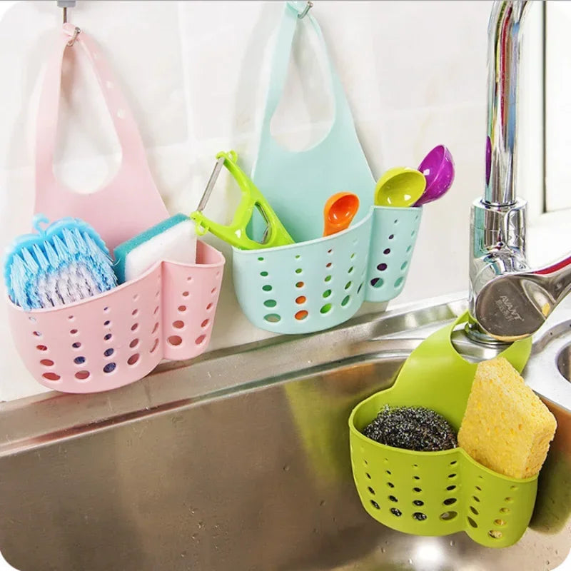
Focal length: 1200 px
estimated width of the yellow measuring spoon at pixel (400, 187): 4cm
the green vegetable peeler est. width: 7cm
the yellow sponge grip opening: 7cm
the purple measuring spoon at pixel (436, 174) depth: 95cm
